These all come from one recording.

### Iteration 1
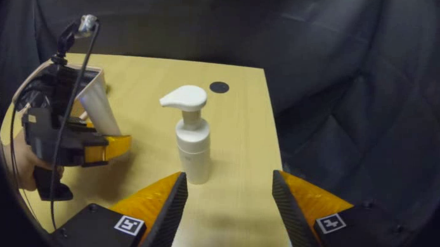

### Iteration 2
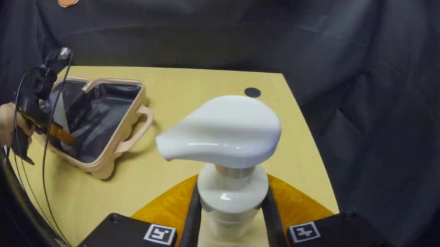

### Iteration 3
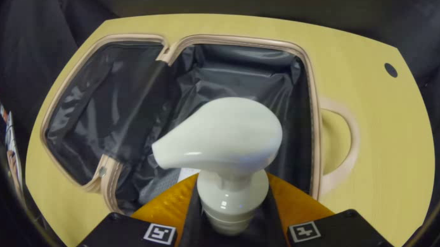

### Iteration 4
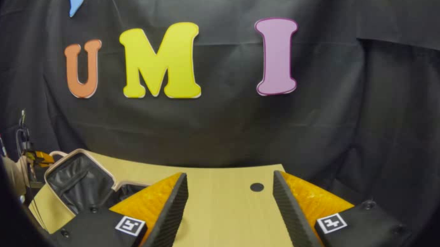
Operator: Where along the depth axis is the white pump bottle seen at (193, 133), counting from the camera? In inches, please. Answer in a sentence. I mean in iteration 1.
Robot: The camera is 10.7 in from the white pump bottle seen at (193, 133).
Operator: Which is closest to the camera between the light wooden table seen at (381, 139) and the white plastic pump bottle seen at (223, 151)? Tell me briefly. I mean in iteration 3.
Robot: The white plastic pump bottle.
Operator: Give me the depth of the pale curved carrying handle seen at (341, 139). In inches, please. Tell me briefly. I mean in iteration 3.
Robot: Depth: 11.4 in.
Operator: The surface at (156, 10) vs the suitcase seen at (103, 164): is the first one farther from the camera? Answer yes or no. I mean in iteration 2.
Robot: Yes.
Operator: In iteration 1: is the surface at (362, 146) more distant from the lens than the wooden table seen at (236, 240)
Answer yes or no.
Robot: Yes.
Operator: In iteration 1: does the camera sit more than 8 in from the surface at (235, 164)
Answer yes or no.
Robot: Yes.
